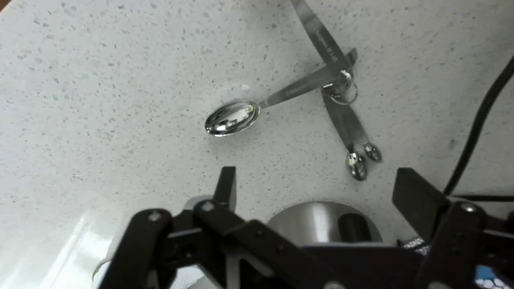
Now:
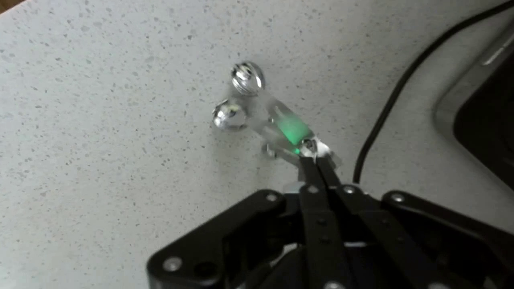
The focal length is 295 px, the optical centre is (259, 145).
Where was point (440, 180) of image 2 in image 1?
out of view
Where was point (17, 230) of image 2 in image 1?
[114, 184]
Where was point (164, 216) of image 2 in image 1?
[246, 168]
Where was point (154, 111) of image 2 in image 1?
[230, 58]
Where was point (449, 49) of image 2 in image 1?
out of view
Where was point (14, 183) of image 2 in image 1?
[103, 142]
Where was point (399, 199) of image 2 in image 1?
on the gripper
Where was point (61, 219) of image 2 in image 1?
[150, 173]
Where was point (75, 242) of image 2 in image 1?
[166, 192]
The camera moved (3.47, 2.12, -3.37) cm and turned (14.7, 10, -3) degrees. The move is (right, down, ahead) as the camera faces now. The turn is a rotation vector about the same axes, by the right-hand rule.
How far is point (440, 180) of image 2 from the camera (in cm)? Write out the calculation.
Match in image 1: out of view, so can't triangulate
Depth by eye: about 35.7 cm
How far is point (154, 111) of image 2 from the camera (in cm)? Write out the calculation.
Match in image 1: (230, 58)
Lens distortion: small
Without the rotation = (230, 58) rotated by (-14.7, -10, 3) degrees = (181, 132)
Disparity in x = 181 - 154 = 27 px
Pixels from centre = 181 - 259 = -78 px
Depth = (focal length * move right - pixels from centre * move ahead) / disparity = (295 * 3.47 - (-78) * (-3.37)) / 27 = (1023.65 - 262.86) / 27 = 760.79 / 27 = 28.2 cm
